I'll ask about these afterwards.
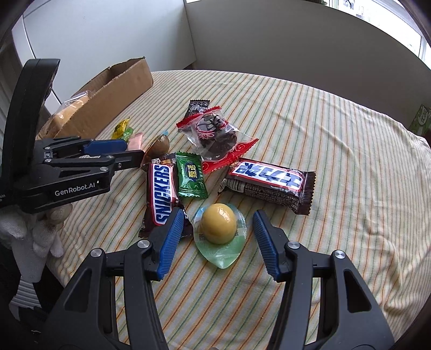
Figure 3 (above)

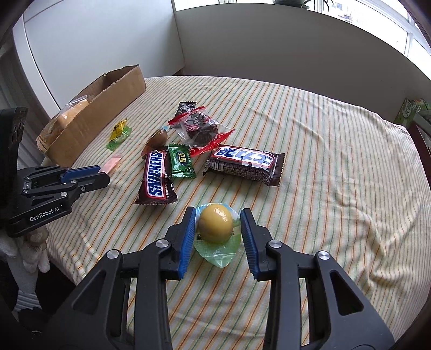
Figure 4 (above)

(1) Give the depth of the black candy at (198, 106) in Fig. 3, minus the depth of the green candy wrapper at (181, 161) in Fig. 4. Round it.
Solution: 1 in
